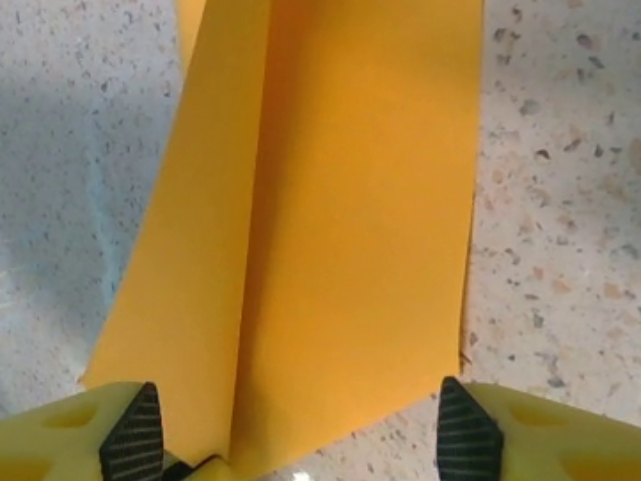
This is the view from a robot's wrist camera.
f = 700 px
Prompt: What is the Euclidean distance from the gripper fingertips to the paper at (364, 142)? Give it in centimeters. Round it. Spell it out.
Response: Seven centimetres

